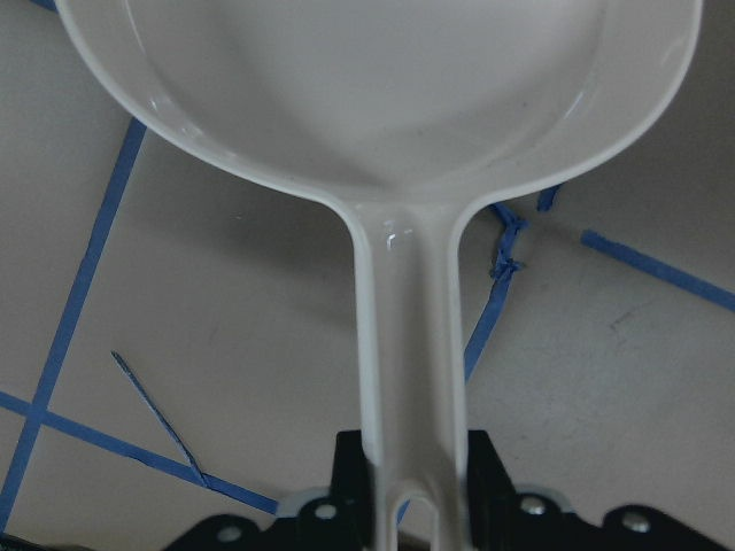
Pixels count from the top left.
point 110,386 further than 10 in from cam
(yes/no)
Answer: yes
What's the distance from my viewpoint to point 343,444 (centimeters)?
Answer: 14.7 cm
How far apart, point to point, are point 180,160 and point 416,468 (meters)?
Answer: 0.245 m
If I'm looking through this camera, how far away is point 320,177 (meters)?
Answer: 0.200 m
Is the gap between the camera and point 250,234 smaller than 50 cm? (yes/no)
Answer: yes
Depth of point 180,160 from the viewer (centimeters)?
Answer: 31.4 cm
